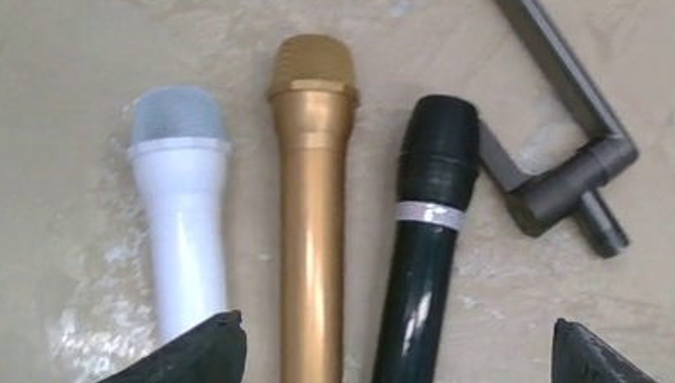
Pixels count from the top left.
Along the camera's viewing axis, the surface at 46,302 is 38 centimetres out.
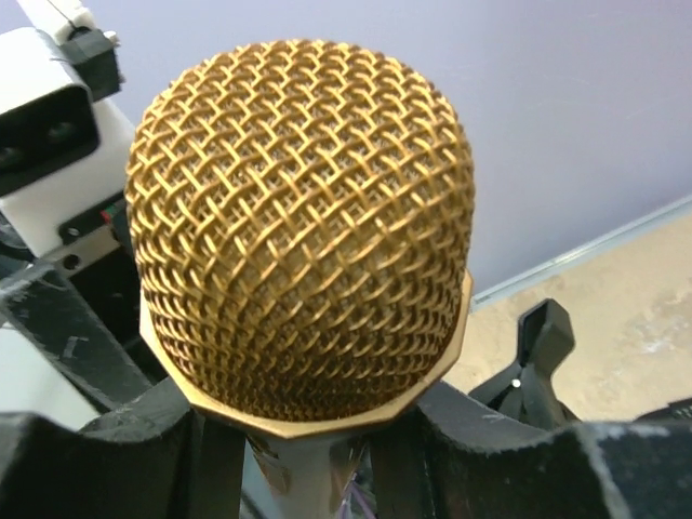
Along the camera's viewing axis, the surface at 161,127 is 6 centimetres out.
